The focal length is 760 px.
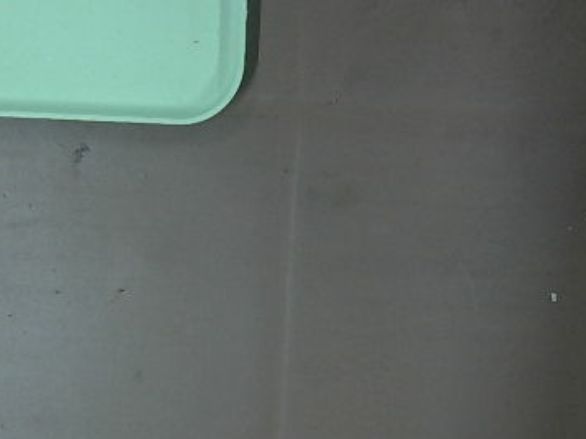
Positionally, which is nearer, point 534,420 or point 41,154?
point 41,154

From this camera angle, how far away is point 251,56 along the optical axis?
42.2 cm

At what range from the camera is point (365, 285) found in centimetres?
44.5

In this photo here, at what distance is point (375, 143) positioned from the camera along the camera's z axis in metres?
0.433

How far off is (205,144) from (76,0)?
10.4 centimetres

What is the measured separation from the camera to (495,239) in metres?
0.445

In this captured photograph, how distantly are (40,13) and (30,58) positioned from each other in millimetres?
24

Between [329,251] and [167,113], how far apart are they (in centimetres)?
12.1

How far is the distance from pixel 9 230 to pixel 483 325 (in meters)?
0.283

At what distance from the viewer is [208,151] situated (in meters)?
0.429

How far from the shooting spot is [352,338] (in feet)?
1.474

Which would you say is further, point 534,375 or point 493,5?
point 534,375

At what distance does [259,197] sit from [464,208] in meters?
0.118

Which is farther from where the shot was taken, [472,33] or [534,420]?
[534,420]

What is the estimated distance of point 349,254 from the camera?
44.2 cm

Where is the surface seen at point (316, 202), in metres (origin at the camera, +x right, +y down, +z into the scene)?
(0.014, -0.010, 0.436)

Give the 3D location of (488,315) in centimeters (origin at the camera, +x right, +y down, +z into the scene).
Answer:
(11.6, 5.7, 45.1)

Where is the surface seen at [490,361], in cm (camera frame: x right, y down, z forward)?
(11.8, 8.5, 45.6)

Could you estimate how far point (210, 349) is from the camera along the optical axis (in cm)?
44.6

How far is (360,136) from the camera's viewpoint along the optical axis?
432 millimetres

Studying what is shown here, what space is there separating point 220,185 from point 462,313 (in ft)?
0.529
